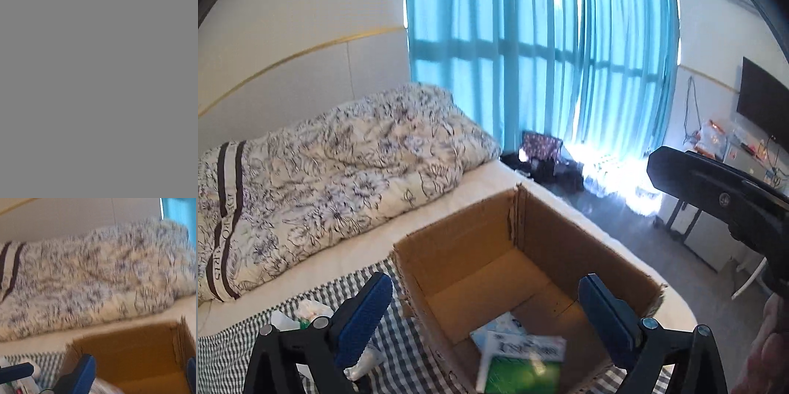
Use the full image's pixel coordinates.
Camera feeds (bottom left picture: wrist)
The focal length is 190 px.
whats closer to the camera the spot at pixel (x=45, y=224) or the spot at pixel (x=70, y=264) The spot at pixel (x=70, y=264)
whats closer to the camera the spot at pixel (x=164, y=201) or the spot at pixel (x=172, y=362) The spot at pixel (x=172, y=362)
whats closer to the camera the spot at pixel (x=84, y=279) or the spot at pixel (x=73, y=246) The spot at pixel (x=84, y=279)
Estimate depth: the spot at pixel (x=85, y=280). Around 80.7 cm
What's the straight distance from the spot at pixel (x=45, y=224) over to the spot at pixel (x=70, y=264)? Around 59.8 cm
